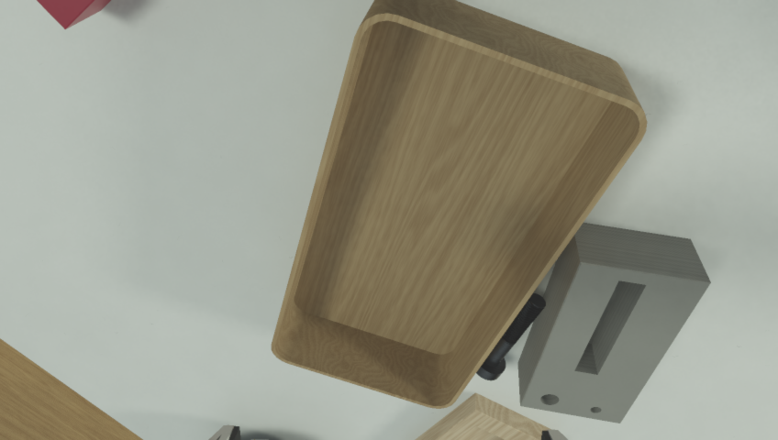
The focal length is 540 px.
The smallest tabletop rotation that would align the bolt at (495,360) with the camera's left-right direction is 71 deg.
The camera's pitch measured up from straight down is 39 deg.
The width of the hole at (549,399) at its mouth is 1.0 cm.
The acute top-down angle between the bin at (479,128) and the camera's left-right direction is 73 deg.
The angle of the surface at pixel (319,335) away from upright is 0 deg.
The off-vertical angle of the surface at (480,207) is 90 deg.
